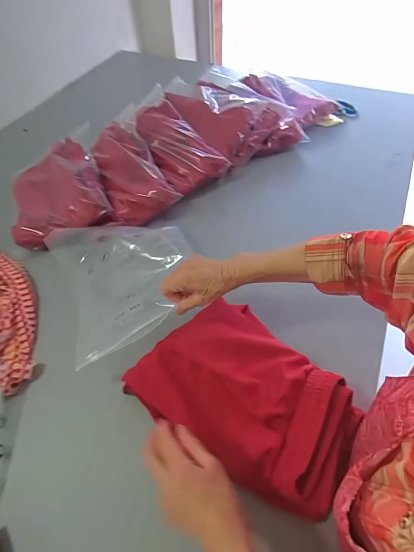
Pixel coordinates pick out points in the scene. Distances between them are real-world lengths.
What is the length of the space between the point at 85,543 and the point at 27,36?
2.04 metres

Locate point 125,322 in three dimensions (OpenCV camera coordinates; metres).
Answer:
(-0.130, 0.074, 0.477)

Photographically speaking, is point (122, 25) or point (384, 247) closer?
point (384, 247)

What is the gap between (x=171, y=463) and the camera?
0.32 m

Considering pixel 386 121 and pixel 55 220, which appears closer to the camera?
pixel 55 220

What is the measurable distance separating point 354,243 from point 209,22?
1619 millimetres

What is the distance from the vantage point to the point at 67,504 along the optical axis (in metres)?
0.58

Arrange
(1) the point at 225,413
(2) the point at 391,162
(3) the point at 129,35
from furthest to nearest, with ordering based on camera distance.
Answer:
(3) the point at 129,35 > (2) the point at 391,162 > (1) the point at 225,413

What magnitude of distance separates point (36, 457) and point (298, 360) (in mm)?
569

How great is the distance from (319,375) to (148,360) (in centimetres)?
25.5

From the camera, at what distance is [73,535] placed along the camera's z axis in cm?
54.3

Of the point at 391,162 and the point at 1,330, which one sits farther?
the point at 391,162

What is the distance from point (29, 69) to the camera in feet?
5.32

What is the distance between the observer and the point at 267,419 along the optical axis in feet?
1.33

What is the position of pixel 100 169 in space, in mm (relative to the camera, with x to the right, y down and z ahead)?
(-256, -255, 716)

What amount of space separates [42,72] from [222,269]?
1906 millimetres

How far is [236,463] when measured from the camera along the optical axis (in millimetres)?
381

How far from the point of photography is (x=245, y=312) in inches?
21.15

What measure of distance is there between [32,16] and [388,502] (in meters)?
2.06

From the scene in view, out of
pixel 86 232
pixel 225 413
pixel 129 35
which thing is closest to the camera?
pixel 225 413

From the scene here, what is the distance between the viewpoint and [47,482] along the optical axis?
23.34 inches

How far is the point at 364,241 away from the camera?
0.35 meters

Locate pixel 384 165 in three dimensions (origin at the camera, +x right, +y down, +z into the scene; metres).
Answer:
(0.481, -0.299, 0.808)
